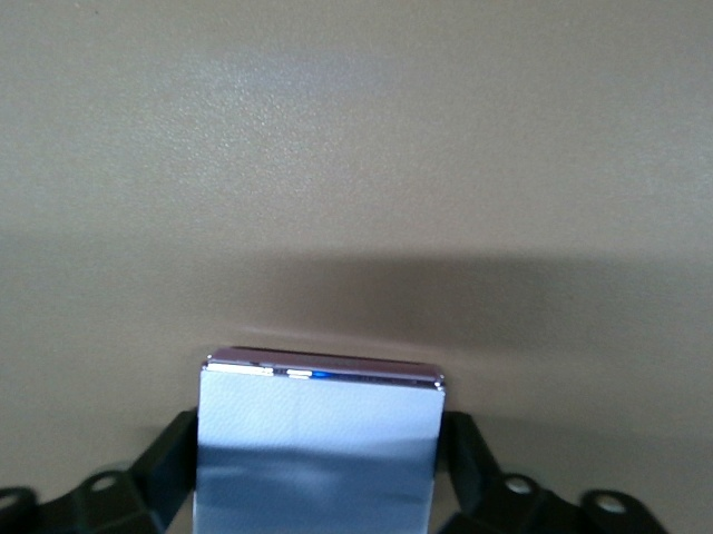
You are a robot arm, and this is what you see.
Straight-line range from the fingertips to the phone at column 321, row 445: 3 centimeters.
